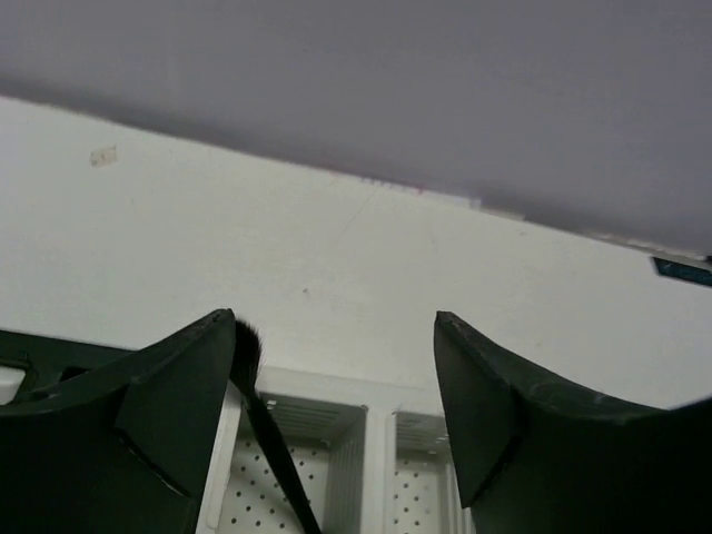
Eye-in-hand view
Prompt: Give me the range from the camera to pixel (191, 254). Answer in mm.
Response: ~434 mm.

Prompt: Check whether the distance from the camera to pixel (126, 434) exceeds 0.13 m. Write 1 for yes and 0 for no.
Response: 0

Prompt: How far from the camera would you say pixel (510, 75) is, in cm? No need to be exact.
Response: ~43 cm.

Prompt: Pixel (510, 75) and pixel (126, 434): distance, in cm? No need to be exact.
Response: ~47 cm.

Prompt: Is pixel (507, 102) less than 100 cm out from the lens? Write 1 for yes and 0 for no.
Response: 1

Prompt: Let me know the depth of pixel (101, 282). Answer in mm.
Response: ~397 mm.

